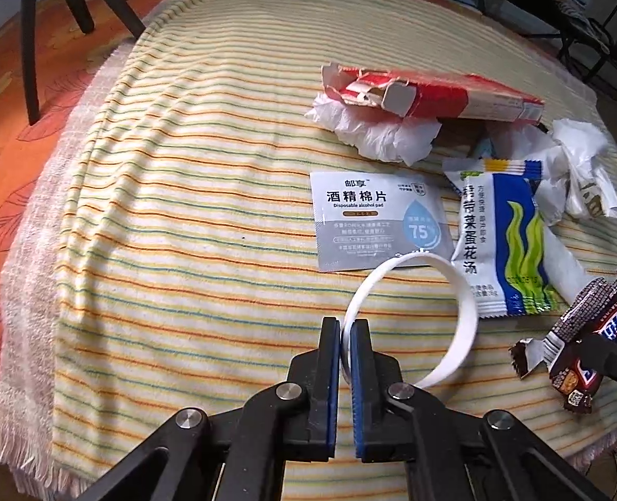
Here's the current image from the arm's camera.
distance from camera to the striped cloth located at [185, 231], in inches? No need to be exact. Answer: Approx. 6 inches
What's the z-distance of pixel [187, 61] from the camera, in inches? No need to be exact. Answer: Approx. 8 inches
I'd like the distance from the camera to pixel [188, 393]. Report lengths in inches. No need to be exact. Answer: Approx. 5 inches
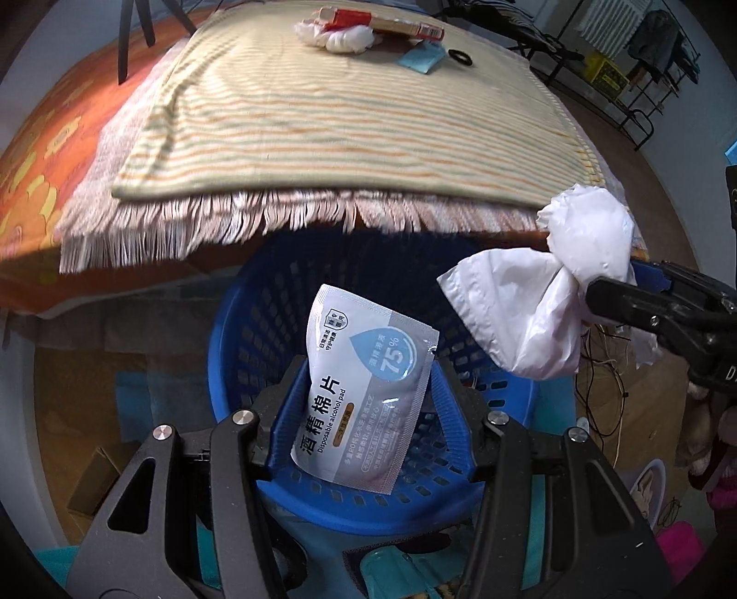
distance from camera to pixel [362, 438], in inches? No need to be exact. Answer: Approx. 4 inches
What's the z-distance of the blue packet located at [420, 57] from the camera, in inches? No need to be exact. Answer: Approx. 9 inches
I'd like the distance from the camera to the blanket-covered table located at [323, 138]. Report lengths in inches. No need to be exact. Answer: Approx. 6 inches
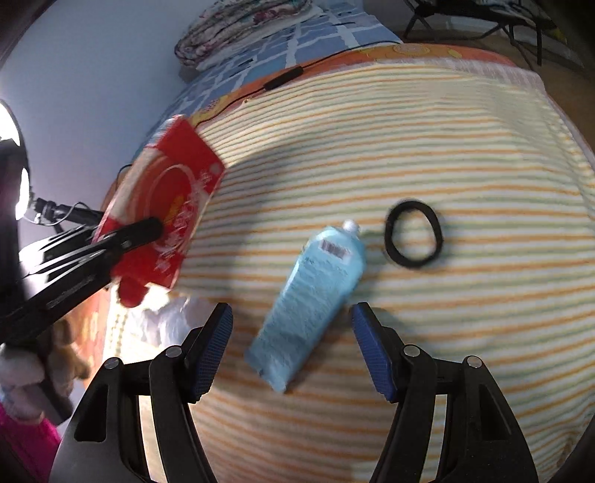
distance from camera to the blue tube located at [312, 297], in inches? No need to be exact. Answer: Approx. 5 inches
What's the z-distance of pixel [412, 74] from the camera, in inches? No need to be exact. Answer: Approx. 7 inches
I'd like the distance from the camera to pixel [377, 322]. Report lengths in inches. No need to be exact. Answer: Approx. 4 inches
